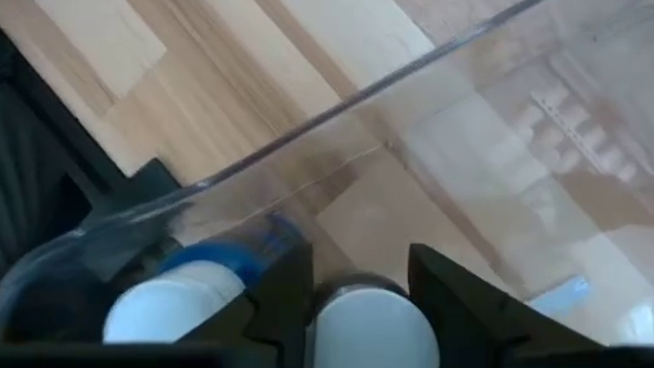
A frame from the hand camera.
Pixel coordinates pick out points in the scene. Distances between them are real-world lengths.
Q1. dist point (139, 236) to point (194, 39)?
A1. 9.2 cm

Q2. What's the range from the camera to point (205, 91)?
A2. 18.6 cm

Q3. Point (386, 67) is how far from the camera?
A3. 17.9 cm

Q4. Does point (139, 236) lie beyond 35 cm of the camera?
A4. Nope

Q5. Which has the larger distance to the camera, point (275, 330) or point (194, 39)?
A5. Point (194, 39)

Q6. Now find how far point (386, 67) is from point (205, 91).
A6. 8.0 cm

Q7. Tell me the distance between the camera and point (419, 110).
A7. 17.8 cm

